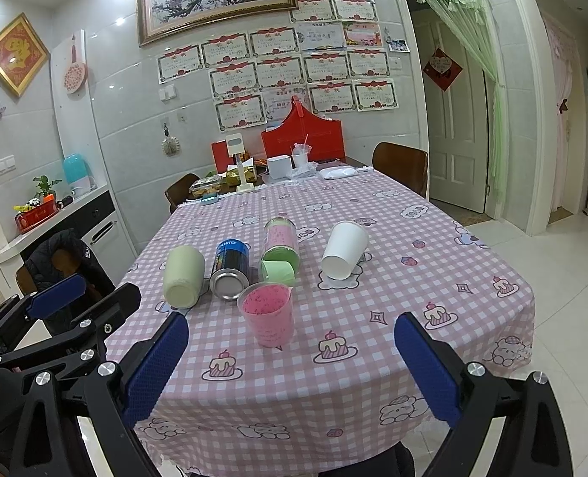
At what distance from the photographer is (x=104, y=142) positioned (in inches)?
50.64

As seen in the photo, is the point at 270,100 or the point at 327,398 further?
the point at 270,100

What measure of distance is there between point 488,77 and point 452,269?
2170 mm

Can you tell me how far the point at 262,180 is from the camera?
115.0 centimetres

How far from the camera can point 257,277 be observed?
0.474 m

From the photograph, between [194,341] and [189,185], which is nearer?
[194,341]

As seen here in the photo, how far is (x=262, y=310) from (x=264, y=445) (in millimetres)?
219

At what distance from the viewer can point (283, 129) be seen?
1.243 meters

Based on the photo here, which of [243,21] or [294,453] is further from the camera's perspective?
[243,21]

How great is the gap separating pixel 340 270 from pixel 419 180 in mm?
677

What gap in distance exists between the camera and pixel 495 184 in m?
1.757

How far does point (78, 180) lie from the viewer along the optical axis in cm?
120.7

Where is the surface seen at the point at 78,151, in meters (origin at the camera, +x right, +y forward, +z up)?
(-1.411, 1.216, 0.577)

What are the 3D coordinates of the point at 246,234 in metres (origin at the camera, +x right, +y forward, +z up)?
(-0.120, 0.657, 0.010)

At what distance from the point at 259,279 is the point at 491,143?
7.589 feet

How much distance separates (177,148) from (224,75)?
510 millimetres

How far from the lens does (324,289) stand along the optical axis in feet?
1.354

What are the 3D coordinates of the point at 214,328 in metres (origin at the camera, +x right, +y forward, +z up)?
(-0.119, 0.366, -0.136)

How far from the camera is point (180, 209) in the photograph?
96.4cm

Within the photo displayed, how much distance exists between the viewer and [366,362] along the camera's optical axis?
275 mm

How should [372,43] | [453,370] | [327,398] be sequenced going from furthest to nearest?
[372,43]
[327,398]
[453,370]

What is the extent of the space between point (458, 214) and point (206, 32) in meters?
2.451

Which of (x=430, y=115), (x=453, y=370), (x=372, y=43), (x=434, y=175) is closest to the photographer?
(x=453, y=370)
